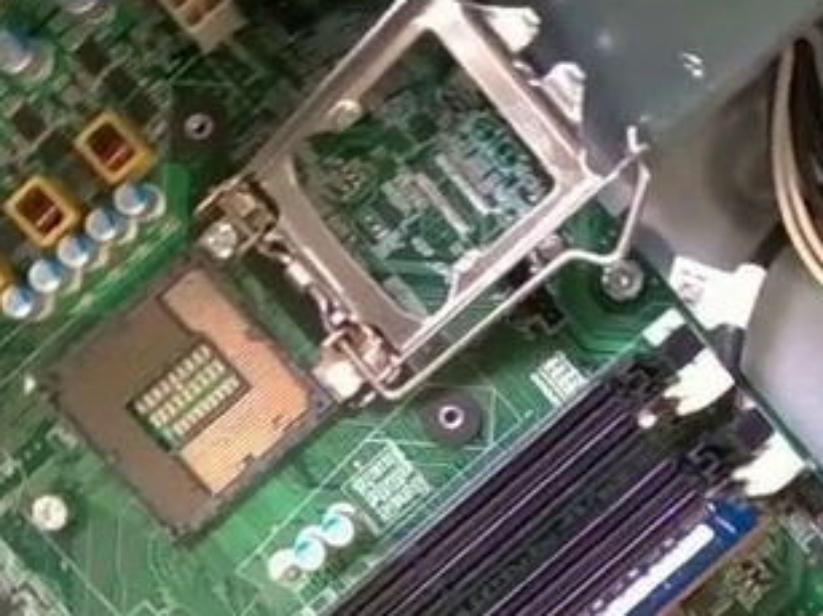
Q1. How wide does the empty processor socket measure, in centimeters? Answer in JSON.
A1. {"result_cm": 4.2}

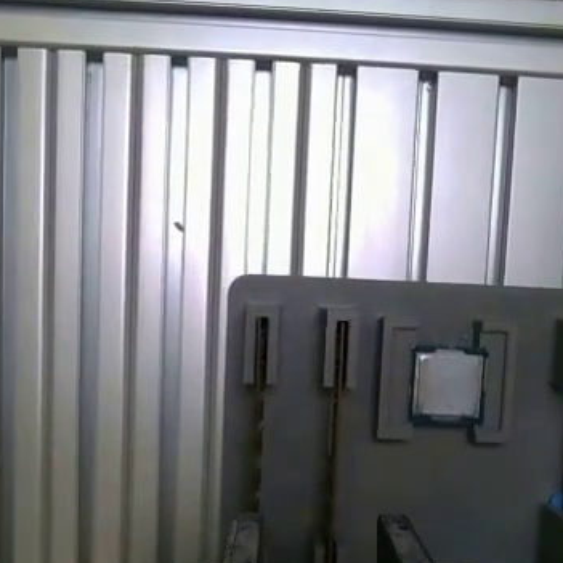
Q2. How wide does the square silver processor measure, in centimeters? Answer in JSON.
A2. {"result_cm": 3.3}

